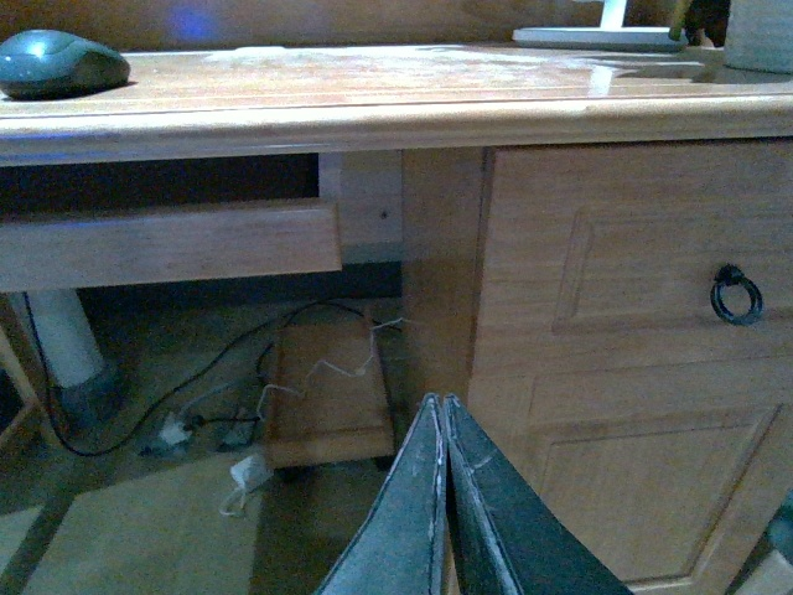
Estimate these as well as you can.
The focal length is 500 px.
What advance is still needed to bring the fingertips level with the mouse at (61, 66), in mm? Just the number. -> 281
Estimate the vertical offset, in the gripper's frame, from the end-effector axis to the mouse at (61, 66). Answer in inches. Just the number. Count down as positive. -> -1.7
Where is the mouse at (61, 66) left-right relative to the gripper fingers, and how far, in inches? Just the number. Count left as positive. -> 9.1
